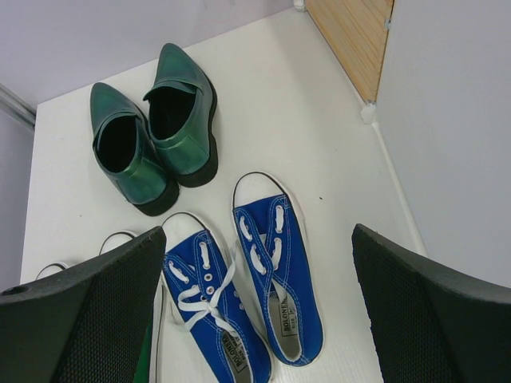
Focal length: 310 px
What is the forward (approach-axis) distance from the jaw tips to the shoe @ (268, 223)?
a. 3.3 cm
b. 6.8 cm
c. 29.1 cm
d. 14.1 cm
d
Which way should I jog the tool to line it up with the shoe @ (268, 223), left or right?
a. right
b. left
a
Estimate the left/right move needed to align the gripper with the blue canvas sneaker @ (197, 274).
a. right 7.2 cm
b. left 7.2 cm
b
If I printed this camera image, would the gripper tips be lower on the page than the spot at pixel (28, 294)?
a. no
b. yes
a
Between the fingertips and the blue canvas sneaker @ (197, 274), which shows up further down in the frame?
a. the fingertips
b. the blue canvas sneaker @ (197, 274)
b
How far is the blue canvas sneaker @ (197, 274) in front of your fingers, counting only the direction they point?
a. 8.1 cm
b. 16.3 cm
a
